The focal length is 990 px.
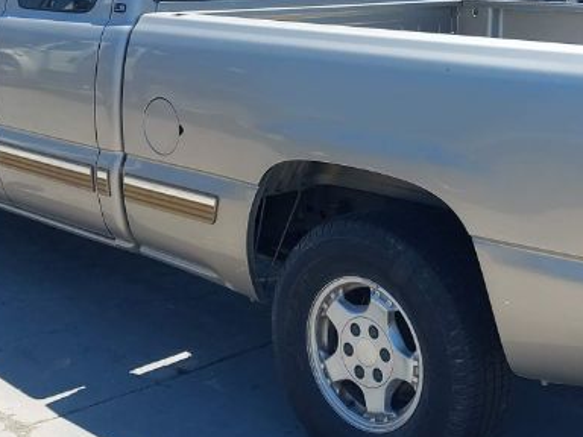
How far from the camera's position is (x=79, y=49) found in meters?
3.97

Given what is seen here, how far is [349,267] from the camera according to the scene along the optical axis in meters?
3.16

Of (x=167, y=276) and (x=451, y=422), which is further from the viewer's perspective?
(x=167, y=276)

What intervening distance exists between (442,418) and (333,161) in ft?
2.80

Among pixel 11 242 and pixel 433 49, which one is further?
pixel 11 242

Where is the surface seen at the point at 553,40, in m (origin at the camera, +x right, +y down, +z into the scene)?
(1.34, -0.91, 4.91)

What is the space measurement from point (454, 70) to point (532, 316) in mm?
726

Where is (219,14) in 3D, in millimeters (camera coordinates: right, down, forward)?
(-278, -788, 3799)

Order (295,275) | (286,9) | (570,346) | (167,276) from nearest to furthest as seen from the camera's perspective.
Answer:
(570,346) < (295,275) < (286,9) < (167,276)

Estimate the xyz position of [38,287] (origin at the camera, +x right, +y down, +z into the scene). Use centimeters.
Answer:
(-126, 34, 514)

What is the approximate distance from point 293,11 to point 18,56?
1.21 m

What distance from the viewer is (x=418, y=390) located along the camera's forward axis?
3.10m

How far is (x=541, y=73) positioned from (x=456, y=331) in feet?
2.67

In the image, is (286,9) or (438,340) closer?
(438,340)

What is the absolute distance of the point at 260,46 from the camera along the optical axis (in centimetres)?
330

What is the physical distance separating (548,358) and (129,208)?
72.1 inches

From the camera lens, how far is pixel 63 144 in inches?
164

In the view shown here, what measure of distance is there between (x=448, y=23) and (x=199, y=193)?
198cm

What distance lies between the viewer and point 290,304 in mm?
3386

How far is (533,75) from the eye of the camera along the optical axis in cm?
260

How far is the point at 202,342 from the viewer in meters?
4.51

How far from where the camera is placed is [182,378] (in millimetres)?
4156

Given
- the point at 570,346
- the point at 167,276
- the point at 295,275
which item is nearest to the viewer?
the point at 570,346
